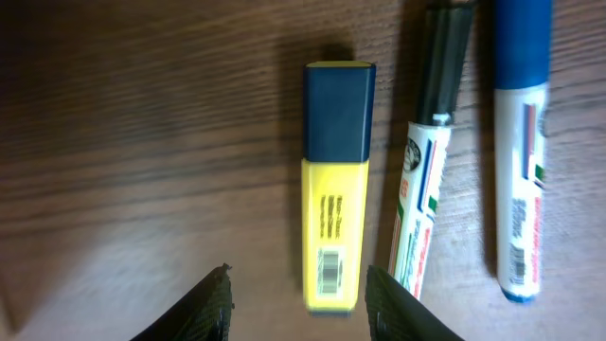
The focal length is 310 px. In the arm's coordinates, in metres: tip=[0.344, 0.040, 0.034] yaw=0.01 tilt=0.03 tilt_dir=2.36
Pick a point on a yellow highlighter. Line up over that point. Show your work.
Yellow highlighter: at (339, 80)
Where the gripper would land: (301, 230)
Offset right in the picture ≈ 0.012 m
Offset up in the picture ≈ 0.057 m
Picture right, in the arm's axes = (cos(yaw), sin(yaw)) = (cos(0.01), sin(0.01)) = (1.000, 0.010)
Picture up, in the arm's axes = (-sin(yaw), cos(yaw)) = (-0.010, 1.000)
Move = offset right × picture right + offset up × picture up = 0.012 × (1.000, 0.010) + 0.057 × (-0.010, 1.000) = (0.011, 0.057) m
New position = tip + move = (0.344, 0.040) + (0.011, 0.057) = (0.355, 0.097) m
Distance to move = √(0.011² + 0.057²) = 0.058 m
Already lined up (within 0.02 m)? 0.058 ≥ 0.02, so no
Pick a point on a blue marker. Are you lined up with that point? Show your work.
Blue marker: at (523, 39)
Where the gripper would land: (301, 230)
Offset right in the picture ≈ 0.069 m
Offset up in the picture ≈ 0.069 m
Picture right, in the arm's axes = (cos(yaw), sin(yaw)) = (cos(0.01), sin(0.01)) = (1.000, 0.010)
Picture up, in the arm's axes = (-sin(yaw), cos(yaw)) = (-0.010, 1.000)
Move = offset right × picture right + offset up × picture up = 0.069 × (1.000, 0.010) + 0.069 × (-0.010, 1.000) = (0.068, 0.070) m
New position = tip + move = (0.344, 0.040) + (0.068, 0.070) = (0.412, 0.110) m
Distance to move = √(0.068² + 0.070²) = 0.098 m
Lined up (within 0.02 m)? 0.098 ≥ 0.02, so no
